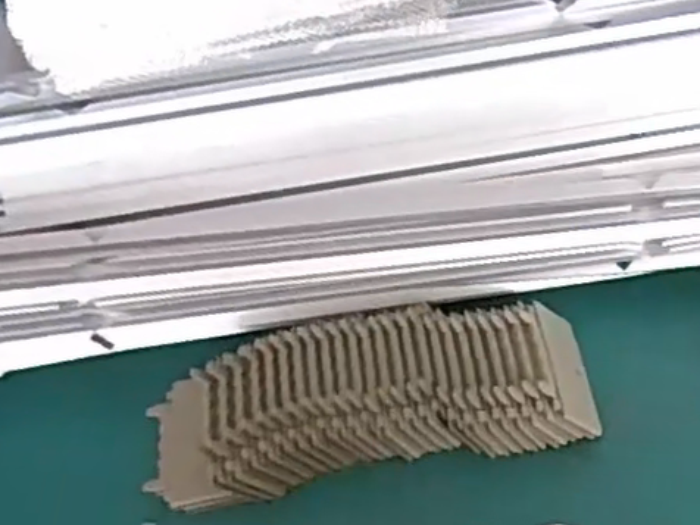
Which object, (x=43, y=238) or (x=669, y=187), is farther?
(x=43, y=238)

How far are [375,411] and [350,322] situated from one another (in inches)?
2.50

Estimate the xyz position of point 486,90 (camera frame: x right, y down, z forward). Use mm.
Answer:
(90, -114, 617)

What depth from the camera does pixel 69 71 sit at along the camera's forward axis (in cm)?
59.8

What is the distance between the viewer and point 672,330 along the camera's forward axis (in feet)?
1.97

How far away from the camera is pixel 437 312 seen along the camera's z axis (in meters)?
0.58

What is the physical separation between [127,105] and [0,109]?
86 mm

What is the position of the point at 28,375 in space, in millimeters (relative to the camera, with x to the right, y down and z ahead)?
(-211, 76, 675)

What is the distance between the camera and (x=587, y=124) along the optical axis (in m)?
0.61

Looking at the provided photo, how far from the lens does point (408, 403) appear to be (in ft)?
1.80

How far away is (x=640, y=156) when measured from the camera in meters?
0.57

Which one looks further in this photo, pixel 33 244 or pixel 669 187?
pixel 33 244

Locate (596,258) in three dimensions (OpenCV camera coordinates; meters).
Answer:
(0.157, -0.003, 0.585)

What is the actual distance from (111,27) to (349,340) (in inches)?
9.23

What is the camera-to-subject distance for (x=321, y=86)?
1.987 ft

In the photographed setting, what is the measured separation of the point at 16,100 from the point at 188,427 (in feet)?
0.78

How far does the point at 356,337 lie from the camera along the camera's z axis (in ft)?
1.91

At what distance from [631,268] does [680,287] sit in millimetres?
46

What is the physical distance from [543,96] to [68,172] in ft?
1.01

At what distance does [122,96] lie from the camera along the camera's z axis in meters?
0.61
